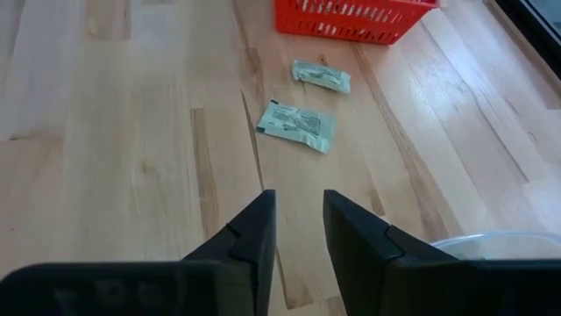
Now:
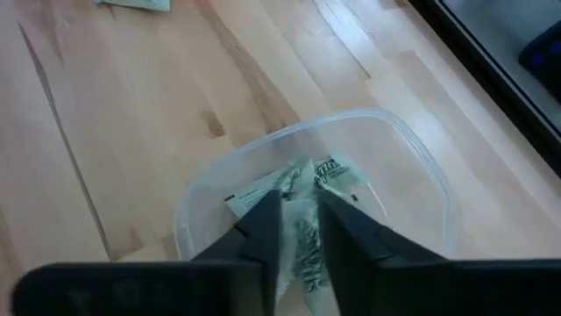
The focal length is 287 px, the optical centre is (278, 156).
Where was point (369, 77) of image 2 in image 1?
[526, 181]
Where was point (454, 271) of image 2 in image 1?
on the gripper
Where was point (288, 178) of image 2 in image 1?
hidden
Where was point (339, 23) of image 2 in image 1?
[498, 119]
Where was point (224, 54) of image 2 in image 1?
[389, 138]
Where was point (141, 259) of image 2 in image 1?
[309, 314]
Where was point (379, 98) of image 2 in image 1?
[538, 207]
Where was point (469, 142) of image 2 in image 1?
out of view
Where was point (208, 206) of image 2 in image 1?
hidden
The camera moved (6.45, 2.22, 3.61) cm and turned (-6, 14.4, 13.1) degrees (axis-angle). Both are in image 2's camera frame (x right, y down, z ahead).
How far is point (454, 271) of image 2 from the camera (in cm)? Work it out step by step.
Match in image 1: it moves with the camera, so can't triangulate
Depth ≈ 3.6 cm
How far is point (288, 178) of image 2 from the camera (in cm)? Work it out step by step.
Match in image 1: hidden, so can't triangulate
Depth ≈ 16.5 cm
